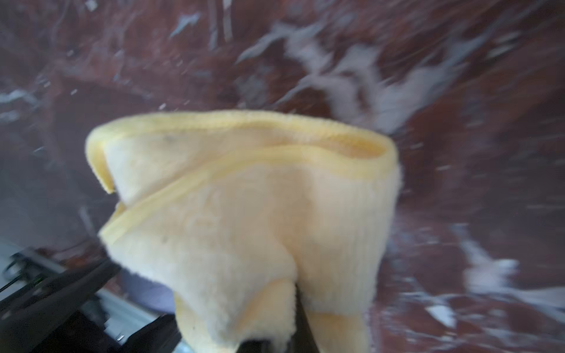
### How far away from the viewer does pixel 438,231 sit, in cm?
9.9 cm

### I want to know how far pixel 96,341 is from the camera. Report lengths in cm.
15.2 cm

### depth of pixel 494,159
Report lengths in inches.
3.2 in

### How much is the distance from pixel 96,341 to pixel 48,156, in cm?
17.0 cm

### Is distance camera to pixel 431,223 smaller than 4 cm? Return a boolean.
false

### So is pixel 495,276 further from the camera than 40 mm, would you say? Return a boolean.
true

